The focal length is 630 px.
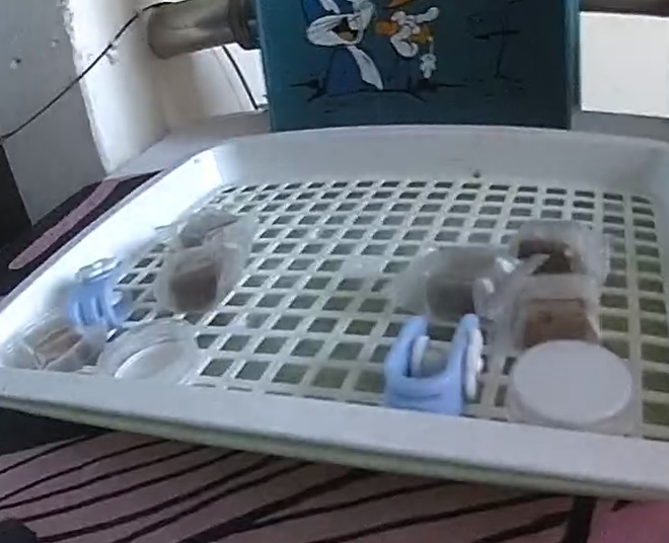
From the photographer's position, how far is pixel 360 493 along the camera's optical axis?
17.9cm

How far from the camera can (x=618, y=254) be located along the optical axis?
10.04 inches

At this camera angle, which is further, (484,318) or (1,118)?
(1,118)

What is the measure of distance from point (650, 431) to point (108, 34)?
59.0cm

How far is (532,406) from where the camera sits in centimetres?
16.5

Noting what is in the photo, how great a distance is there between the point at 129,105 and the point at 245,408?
20.76 inches

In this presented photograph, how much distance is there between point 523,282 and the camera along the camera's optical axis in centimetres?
20.8

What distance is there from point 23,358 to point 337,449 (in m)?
0.162

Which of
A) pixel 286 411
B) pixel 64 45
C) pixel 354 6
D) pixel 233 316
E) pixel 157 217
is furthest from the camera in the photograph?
pixel 64 45

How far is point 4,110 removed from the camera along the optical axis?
0.573m

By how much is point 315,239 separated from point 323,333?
86 mm

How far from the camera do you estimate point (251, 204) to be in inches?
14.56

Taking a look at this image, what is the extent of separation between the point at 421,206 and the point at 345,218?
4.0 cm

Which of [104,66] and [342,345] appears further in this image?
[104,66]

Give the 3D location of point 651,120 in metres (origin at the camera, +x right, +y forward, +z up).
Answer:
(0.264, 0.480, 0.143)

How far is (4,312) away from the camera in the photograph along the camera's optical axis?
263 millimetres

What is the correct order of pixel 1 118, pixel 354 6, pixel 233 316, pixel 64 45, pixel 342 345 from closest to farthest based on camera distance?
1. pixel 342 345
2. pixel 233 316
3. pixel 354 6
4. pixel 64 45
5. pixel 1 118

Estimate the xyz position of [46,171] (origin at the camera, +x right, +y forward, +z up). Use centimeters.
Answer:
(-29.9, 59.4, 11.4)

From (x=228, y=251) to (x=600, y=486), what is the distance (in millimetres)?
193

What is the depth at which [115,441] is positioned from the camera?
22.2 centimetres

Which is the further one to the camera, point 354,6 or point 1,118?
point 1,118

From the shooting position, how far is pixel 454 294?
0.220 m

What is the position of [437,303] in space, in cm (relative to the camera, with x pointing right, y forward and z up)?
(3.7, 22.6, -1.2)
